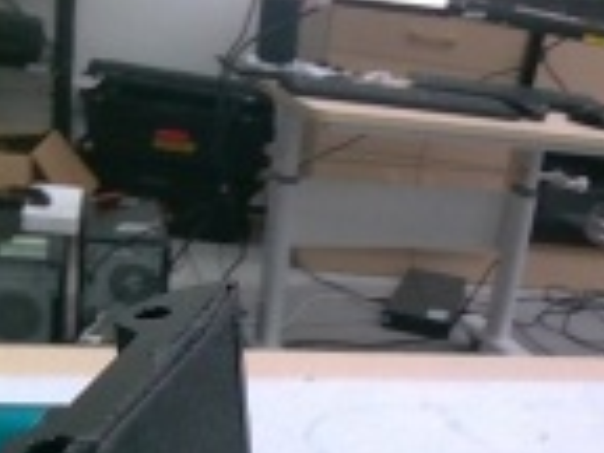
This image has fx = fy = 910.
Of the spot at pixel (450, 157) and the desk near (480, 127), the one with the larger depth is the spot at pixel (450, 157).
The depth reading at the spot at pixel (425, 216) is 2.03 m.
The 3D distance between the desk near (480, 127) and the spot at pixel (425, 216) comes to 0.53 m.
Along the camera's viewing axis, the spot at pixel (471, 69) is 2.60 m out.
